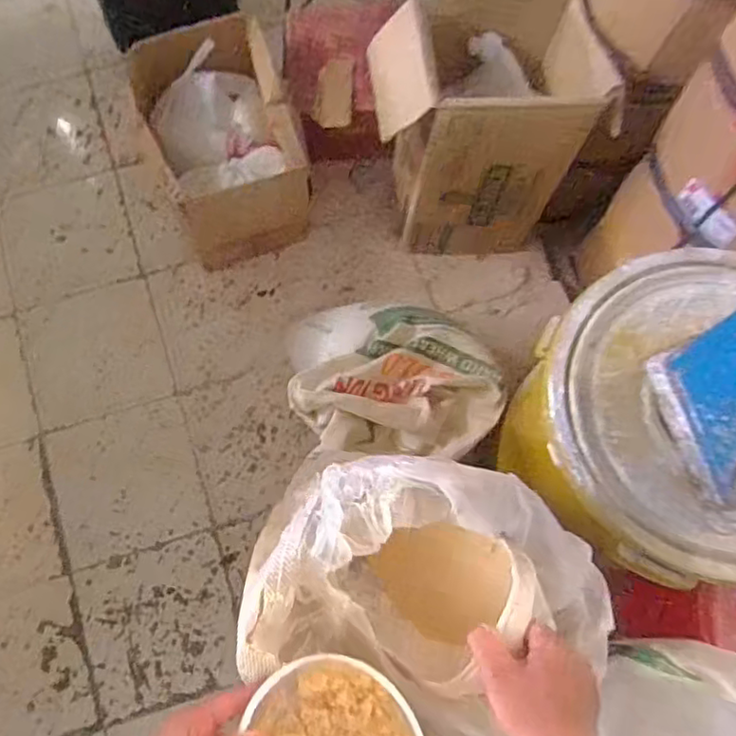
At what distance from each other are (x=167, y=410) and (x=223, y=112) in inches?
26.72

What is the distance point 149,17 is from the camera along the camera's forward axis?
1.497 meters

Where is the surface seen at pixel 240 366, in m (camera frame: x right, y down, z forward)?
(-0.291, -0.001, 1.406)

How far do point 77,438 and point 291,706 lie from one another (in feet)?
3.309

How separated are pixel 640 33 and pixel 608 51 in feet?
0.223

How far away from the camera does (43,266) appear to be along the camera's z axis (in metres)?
1.459

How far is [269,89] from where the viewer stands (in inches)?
54.51

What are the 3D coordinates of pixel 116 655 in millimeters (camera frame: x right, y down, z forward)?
(-503, 575, 1171)

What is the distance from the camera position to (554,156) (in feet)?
4.149

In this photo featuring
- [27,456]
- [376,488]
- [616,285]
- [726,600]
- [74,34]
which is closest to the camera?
[376,488]

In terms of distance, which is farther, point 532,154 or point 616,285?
point 532,154

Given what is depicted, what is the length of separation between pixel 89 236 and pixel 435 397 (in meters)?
0.940

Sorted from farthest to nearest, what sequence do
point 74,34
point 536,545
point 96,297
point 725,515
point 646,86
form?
1. point 74,34
2. point 96,297
3. point 646,86
4. point 725,515
5. point 536,545

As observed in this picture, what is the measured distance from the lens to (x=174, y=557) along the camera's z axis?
4.085 ft

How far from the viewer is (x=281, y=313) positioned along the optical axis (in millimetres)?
1467

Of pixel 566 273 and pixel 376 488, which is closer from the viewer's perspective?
pixel 376 488

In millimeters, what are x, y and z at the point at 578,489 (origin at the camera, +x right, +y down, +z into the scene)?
(265, 158, 823)

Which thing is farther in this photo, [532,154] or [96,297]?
[96,297]

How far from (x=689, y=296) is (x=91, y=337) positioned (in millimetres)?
1170

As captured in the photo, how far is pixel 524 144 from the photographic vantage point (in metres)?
1.243

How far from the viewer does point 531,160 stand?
1.281 meters

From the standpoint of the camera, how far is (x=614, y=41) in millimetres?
1195

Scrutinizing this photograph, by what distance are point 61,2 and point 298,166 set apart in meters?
0.903
